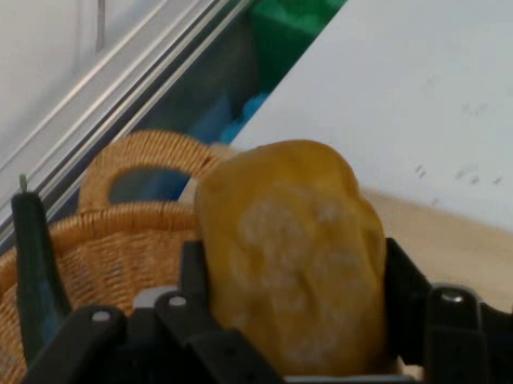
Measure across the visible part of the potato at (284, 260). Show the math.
Actual size ~ 4.4 cm
Edge pixels: (207, 267), (385, 252)
Size in the image = sqrt((385 - 207)**2 + (267 - 252)**2) = 179 px
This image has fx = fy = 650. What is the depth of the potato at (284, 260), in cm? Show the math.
Distance from the camera = focal length * actual size / size in the image = 650 * 4.4 / 179 = 16.0 cm
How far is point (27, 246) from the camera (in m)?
0.383
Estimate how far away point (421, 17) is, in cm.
58.7
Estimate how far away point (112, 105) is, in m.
0.618
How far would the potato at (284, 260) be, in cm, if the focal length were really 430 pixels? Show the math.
Distance from the camera = focal length * actual size / size in the image = 430 * 4.4 / 179 = 10.6 cm
